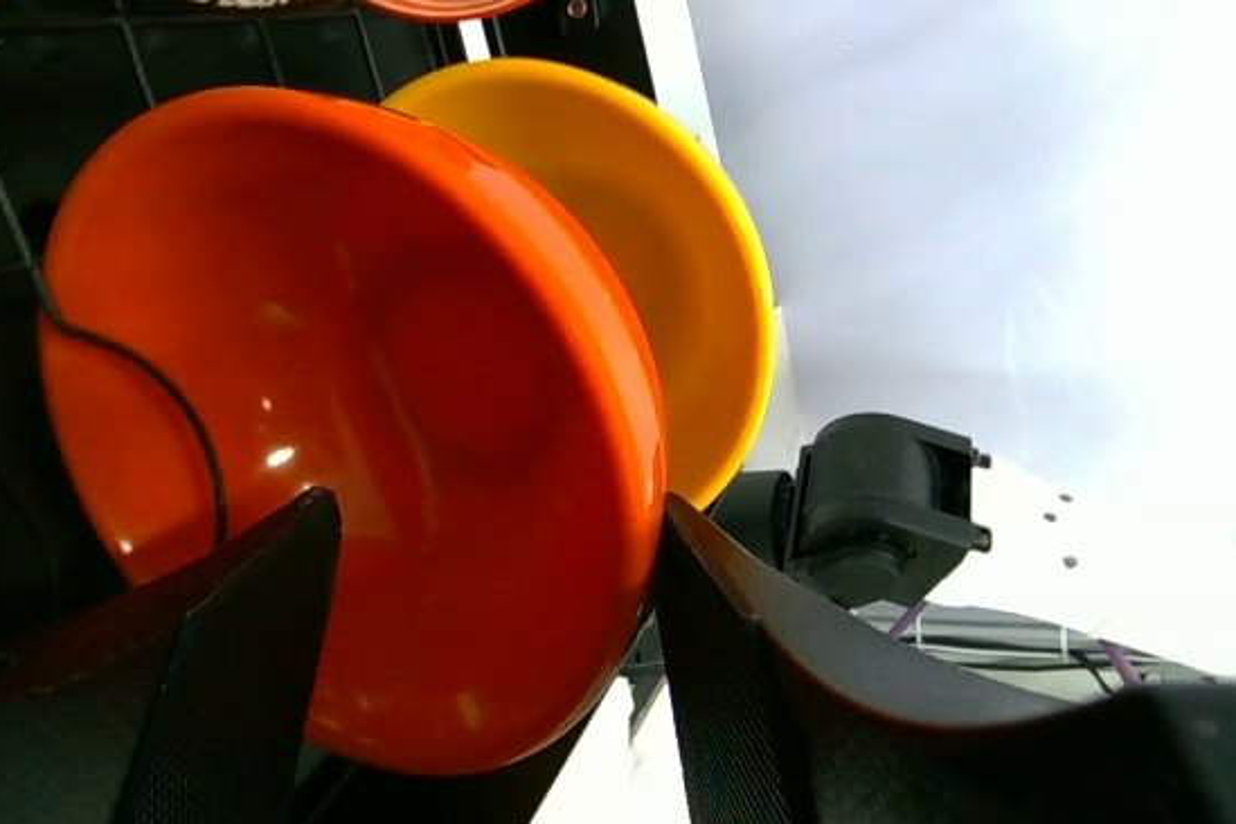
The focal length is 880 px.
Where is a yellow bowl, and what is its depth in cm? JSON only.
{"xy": [627, 169], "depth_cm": 17.9}
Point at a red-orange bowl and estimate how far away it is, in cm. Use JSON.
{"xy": [386, 323], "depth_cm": 16.4}
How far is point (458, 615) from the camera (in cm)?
15.4
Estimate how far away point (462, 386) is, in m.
0.161
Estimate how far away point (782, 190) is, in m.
0.678
